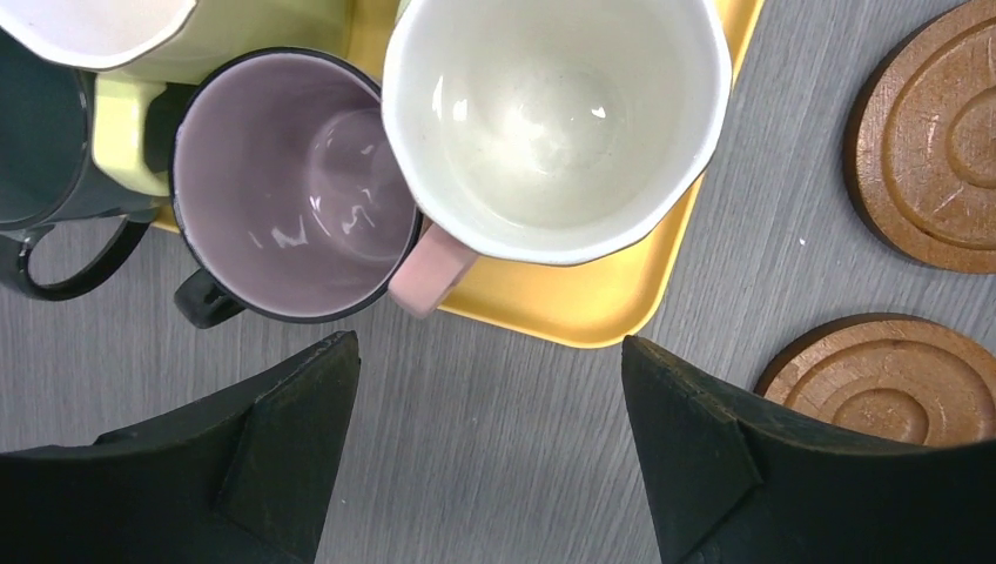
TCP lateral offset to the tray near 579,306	right by 0.042 metres
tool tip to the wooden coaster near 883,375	0.194 metres
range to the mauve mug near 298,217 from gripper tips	0.138 metres
